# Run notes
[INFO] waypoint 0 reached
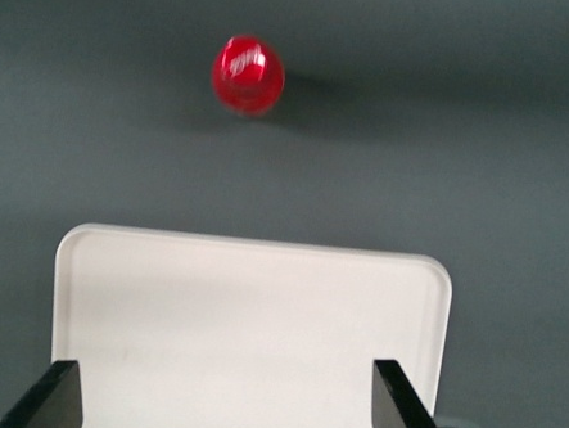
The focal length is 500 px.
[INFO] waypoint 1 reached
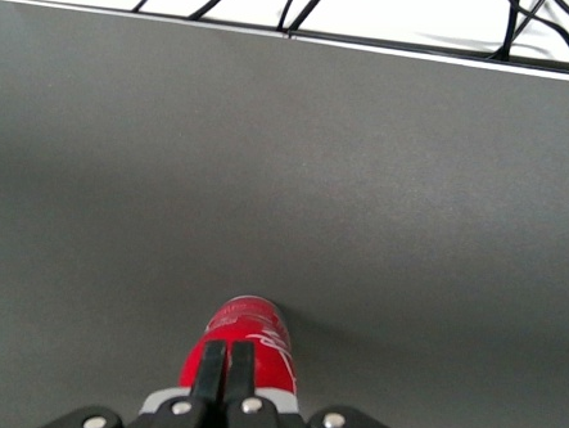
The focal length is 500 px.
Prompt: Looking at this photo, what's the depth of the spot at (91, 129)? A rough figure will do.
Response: About 13 inches.

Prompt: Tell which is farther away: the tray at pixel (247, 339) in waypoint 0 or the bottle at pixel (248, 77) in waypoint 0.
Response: The tray.

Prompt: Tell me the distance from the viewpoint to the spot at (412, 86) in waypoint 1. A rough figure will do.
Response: I'd estimate 14 inches.

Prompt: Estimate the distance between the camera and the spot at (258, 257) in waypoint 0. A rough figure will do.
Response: That's 19 inches.

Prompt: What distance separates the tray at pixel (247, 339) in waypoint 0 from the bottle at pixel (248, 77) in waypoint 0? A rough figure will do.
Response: About 11 inches, straight-line.

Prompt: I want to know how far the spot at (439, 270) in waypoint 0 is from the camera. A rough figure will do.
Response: Roughly 19 inches.

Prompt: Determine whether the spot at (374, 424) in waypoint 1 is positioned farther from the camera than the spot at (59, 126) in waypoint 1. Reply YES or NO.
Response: NO

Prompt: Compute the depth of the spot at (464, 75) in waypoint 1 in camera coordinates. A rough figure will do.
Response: Roughly 14 inches.

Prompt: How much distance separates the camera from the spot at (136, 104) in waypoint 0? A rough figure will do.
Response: Its depth is about 18 inches.

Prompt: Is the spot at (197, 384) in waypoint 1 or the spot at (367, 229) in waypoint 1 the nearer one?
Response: the spot at (197, 384) in waypoint 1

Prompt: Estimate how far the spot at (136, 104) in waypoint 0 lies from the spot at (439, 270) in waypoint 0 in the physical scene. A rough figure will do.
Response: My estimate is 13 inches.

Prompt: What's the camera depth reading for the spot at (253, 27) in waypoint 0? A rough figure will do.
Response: Somewhere near 18 inches.

